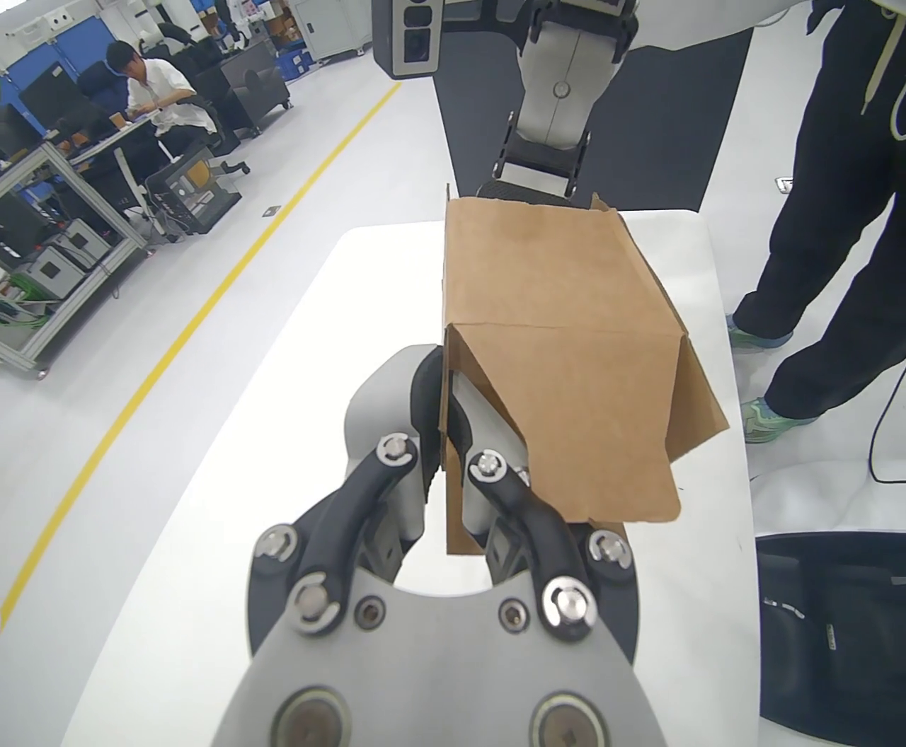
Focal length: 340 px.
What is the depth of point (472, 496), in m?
0.086
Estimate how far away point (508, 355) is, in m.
0.111
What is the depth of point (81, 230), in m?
2.102
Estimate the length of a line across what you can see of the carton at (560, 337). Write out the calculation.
Physical span ≈ 14.2 cm
Edges: (477, 198), (669, 520)
Span in the image = √((669 − 477)² + (520 − 198)²) = 375 px
